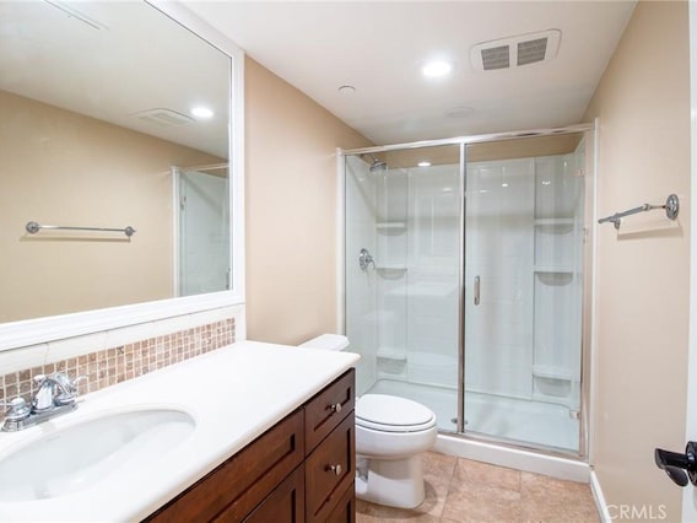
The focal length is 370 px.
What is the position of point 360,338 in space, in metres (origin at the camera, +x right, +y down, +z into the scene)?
(0.09, 0.62, 3.00)

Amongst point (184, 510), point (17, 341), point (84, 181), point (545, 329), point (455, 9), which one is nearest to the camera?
point (184, 510)

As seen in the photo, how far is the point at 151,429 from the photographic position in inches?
42.2

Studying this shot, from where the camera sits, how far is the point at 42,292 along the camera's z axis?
1.08 metres

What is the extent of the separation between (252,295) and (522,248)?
7.45 ft

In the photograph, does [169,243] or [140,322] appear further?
[169,243]

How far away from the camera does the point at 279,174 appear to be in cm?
201

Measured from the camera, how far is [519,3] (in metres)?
1.42

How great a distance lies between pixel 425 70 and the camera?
197cm

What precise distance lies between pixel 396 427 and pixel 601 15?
198 centimetres

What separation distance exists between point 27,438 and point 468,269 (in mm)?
2818

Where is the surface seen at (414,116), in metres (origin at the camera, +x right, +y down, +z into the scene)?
(0.47, -1.04, 2.66)

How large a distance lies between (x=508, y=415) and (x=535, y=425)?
195 mm

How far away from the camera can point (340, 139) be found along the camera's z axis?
8.97 feet

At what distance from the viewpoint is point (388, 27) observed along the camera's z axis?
1.57m

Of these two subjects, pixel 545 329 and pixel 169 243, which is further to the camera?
pixel 545 329

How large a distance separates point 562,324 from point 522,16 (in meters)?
2.28

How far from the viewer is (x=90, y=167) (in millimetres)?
1229

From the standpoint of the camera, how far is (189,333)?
1.47m

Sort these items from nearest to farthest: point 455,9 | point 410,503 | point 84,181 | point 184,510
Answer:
point 184,510 < point 84,181 < point 455,9 < point 410,503

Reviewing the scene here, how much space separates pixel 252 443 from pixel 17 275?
2.70ft

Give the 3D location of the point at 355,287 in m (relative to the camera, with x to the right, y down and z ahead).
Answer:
(0.05, 0.21, 2.94)

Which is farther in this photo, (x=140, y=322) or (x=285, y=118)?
(x=285, y=118)
